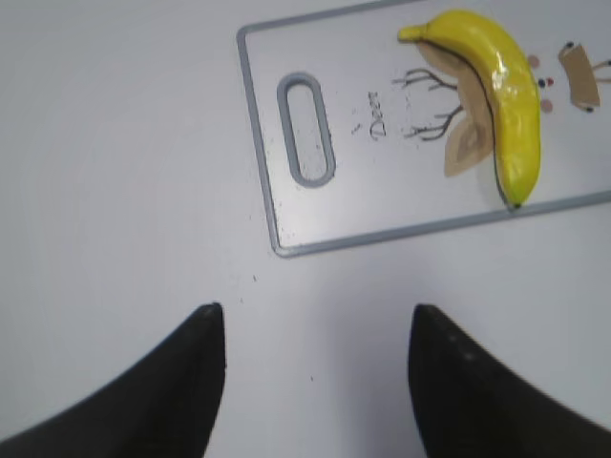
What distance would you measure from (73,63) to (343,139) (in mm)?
272

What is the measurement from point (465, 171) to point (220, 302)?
241mm

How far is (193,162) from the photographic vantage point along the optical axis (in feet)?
1.411

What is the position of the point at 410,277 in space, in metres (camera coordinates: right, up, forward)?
(0.088, -0.052, 0.398)

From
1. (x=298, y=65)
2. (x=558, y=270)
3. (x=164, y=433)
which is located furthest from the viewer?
(x=298, y=65)

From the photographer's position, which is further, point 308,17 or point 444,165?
point 308,17

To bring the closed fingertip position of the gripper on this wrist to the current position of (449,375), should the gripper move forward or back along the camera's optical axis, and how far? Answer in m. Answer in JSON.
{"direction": "back", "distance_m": 0.029}

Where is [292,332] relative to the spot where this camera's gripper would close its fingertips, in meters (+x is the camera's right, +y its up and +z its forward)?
(-0.015, -0.067, 0.279)

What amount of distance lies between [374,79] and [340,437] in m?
0.307

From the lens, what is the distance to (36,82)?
45.7cm

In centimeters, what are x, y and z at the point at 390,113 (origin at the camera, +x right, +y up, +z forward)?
(7.4, 9.2, 41.7)

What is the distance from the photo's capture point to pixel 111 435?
0.065 m

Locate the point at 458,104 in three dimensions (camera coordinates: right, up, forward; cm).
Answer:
(13.2, 9.8, 41.2)

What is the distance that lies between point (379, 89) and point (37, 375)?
0.392 metres

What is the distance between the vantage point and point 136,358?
407 mm

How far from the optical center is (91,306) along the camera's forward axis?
0.417 m

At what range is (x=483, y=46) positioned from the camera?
1.271 ft

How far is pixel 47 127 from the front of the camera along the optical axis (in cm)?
44.8

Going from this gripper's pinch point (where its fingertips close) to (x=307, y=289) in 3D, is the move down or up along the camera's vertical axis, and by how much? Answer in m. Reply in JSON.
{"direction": "down", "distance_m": 0.031}

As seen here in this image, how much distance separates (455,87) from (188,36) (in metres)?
0.253

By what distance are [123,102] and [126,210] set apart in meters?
0.104

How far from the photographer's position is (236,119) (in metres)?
0.433

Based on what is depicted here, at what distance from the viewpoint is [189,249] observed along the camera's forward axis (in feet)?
1.371

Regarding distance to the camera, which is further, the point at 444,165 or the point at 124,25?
the point at 124,25

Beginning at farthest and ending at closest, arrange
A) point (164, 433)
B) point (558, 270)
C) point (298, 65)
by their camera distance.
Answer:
point (298, 65)
point (558, 270)
point (164, 433)

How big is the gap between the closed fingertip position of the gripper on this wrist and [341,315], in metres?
0.284

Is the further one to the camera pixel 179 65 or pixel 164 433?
pixel 179 65
